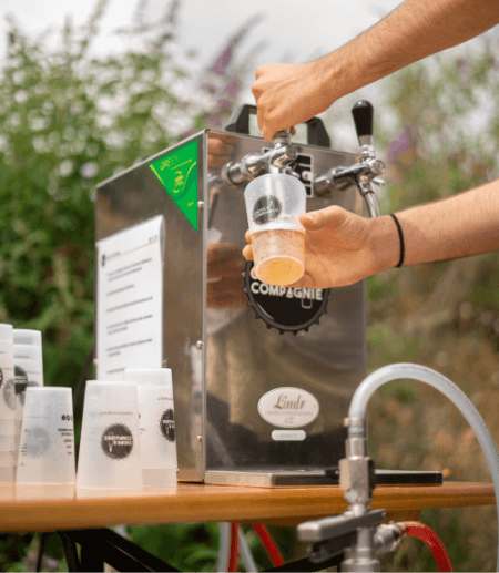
- Which would need a longer box to fit in, the white plastic cup at (155, 425) or the metal drip tray?
- the metal drip tray
- From this vantage point, how far off is the stainless steel beer dispenser at (225, 314)?
- 130.2 centimetres
- Report the depth value at the metal drip tray.
- 115.6 centimetres
- Give me the direct distance from the stainless steel beer dispenser at (225, 314) to the white plastic cup at (155, 425).
- 19.4 centimetres
